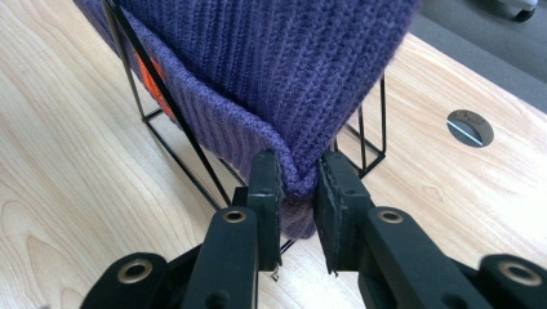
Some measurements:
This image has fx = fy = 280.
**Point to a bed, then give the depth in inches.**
I don't see any bed in this image.

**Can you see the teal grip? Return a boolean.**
false

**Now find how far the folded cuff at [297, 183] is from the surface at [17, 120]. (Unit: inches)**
around 13.1 in

